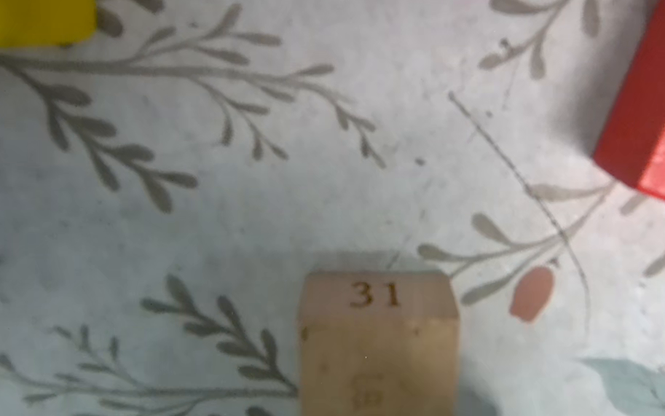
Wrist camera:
Q1. 2 inches — is the tan plank @ <378, 349> closer than that to the camera? Answer yes or no.
A1. no

Q2. depth from camera for the point at <107, 125>
A rough figure will do. Say it as you would aloud.
A2. three inches

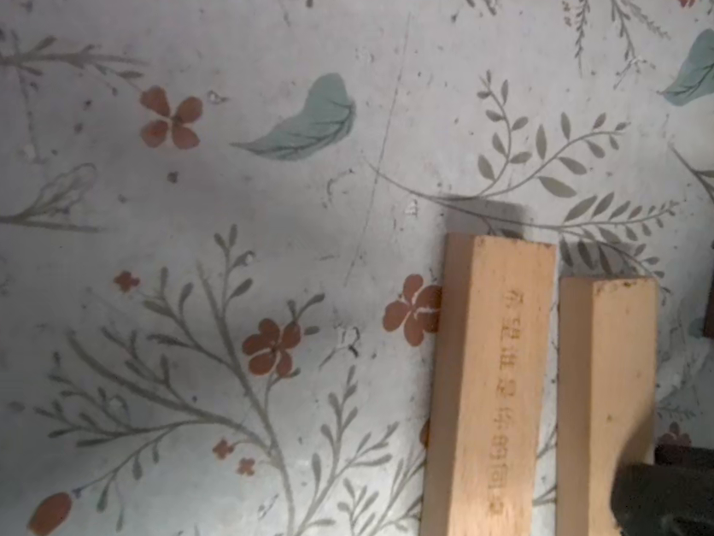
Q3. 4.1 inches — is the lettered tan plank @ <487, 401> closer than that to the camera? Answer yes or no.
A3. no

Q4. depth from camera for the point at <295, 73>
A rough figure will do. Say it as you would aloud.
A4. five inches

